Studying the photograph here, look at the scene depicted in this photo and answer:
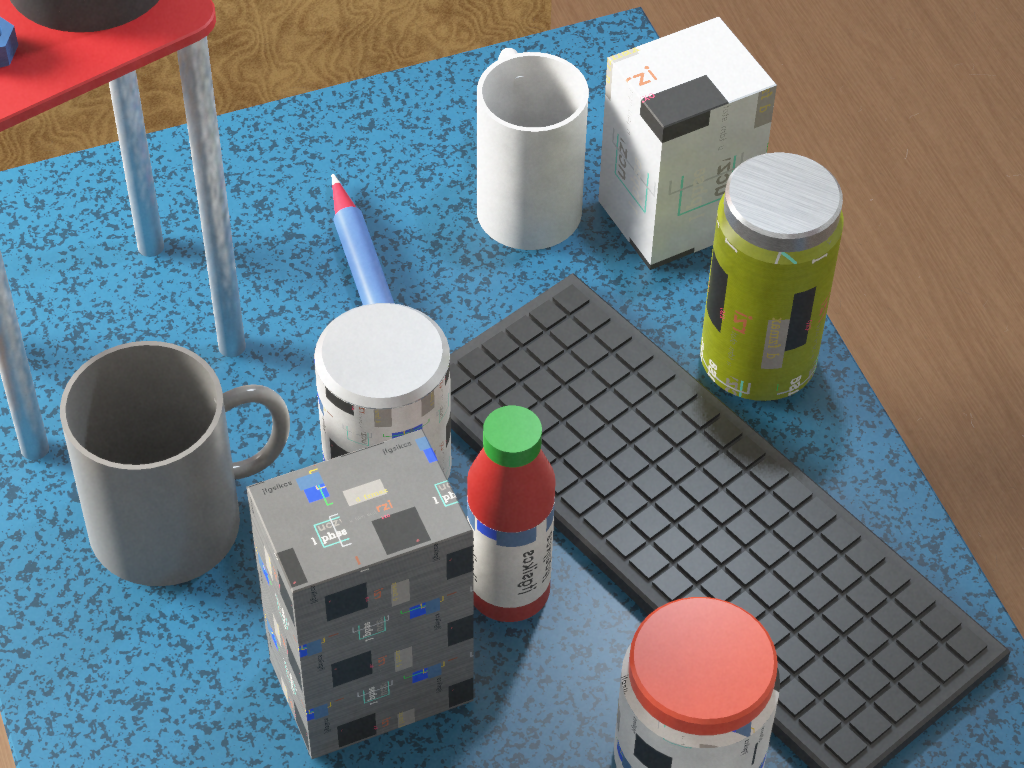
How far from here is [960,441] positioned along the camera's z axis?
2388 millimetres

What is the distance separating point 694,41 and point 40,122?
571mm

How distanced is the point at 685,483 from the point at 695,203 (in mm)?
191

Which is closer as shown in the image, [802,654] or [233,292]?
[802,654]

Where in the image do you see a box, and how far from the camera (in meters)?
[679, 136], 1.339 meters

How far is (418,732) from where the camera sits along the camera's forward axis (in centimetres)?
122.3

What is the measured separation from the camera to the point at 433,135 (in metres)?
1.50

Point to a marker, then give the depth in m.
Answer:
(359, 249), 1.409 m

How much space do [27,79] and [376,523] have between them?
0.28 meters

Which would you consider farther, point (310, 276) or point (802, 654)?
point (310, 276)

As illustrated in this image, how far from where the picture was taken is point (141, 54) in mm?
1153

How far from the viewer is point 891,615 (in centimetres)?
125.2

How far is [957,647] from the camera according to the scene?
4.070 ft

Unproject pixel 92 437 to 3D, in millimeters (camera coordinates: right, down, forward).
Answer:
(-234, 30, 1271)

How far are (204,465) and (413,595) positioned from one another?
0.16 m

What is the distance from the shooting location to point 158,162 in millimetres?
1478

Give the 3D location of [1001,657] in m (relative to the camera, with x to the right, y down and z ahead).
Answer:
(0.267, 0.149, 1.242)

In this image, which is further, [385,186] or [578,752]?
[385,186]

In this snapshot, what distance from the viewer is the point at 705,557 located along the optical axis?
127.4 cm
